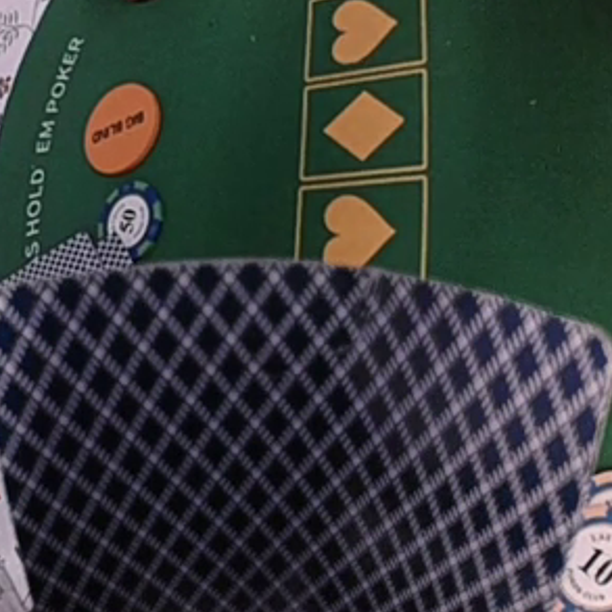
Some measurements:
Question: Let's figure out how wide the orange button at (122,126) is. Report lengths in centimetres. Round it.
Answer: 5 centimetres

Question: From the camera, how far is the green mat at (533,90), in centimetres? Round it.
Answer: 25 centimetres

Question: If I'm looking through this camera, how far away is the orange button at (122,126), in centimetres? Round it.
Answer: 35 centimetres

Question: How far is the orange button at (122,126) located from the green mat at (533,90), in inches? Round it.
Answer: 8 inches

